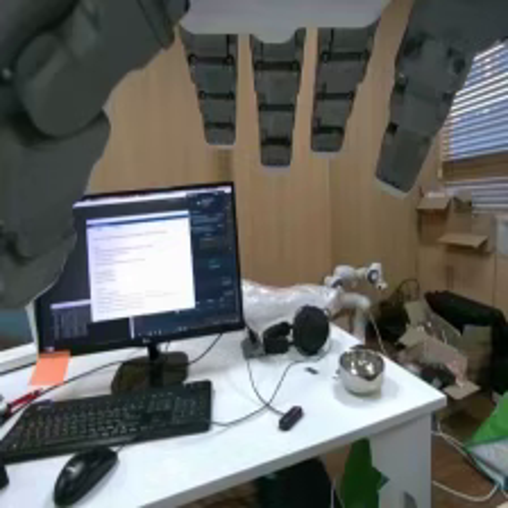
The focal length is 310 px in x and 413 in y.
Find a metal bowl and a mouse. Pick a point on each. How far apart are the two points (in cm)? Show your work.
Metal bowl: at (361, 370), depth ≈ 74.9 cm
Mouse: at (82, 472), depth ≈ 53.7 cm
Difference across the image ≈ 56.1 cm
Depth difference = 74.9 - 53.7 = 21.2 cm
Distance = √(difference across the image² + depth difference²) = √(56.1² + 21.2²) = 60.0 cm
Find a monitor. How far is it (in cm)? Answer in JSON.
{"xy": [146, 268], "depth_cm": 85.9}
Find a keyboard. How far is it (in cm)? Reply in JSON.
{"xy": [46, 429], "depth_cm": 67.6}
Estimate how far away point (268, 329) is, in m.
1.011
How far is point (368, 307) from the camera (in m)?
2.689
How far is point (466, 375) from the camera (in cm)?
202.6
